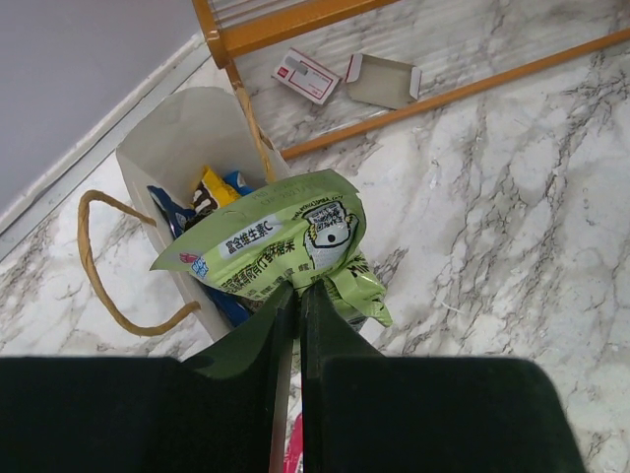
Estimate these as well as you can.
Do you think the surface at (x=359, y=257) or the surface at (x=584, y=219) is closer to the camera?
The surface at (x=359, y=257).
What's the distance to the surface at (x=376, y=117) from the camera position? Measure in centimetres.
Roughly 41.1cm.
Which is at a greater distance from the camera, the surface at (x=299, y=89) or the surface at (x=254, y=187)?
The surface at (x=299, y=89).
i need the depth for the surface at (x=448, y=195)
Measure in centimetres.
Roughly 42.5cm.
Tell me the distance from the camera to the surface at (x=344, y=317). Measure in centimetres.
Roughly 15.1cm.
